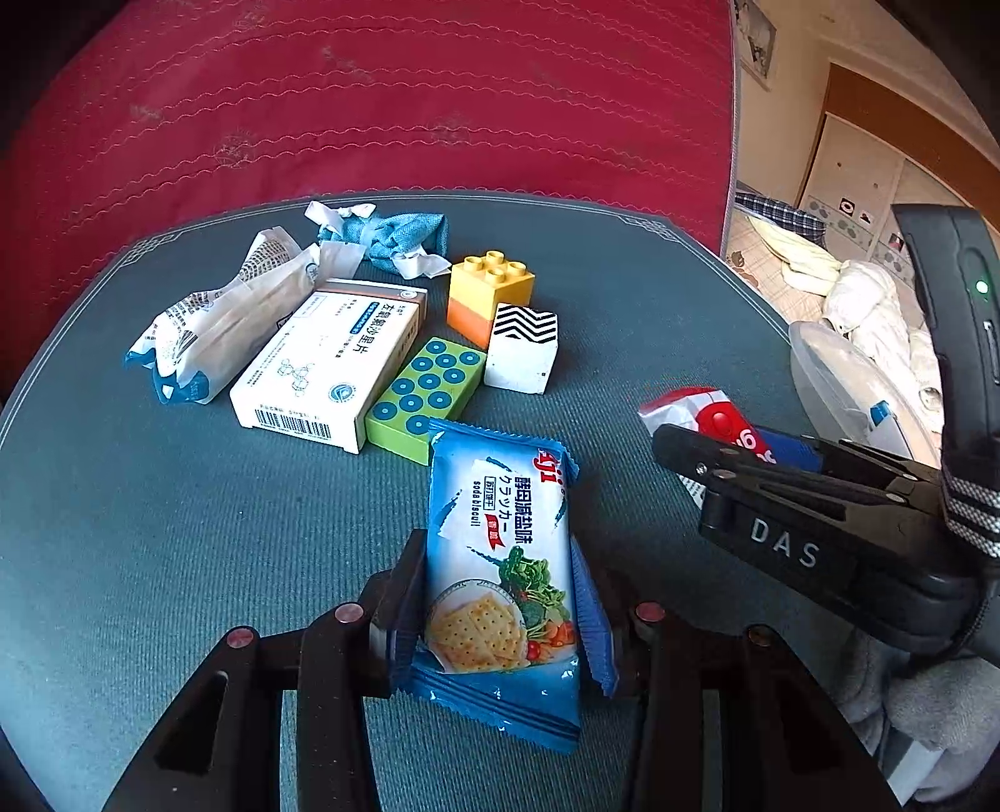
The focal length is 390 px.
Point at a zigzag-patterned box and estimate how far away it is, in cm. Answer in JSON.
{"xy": [525, 336], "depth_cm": 16.5}
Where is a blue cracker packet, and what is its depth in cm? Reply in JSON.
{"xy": [498, 658], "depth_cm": 8.9}
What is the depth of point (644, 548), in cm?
14.1
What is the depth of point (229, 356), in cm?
14.1
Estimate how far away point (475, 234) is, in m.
0.309
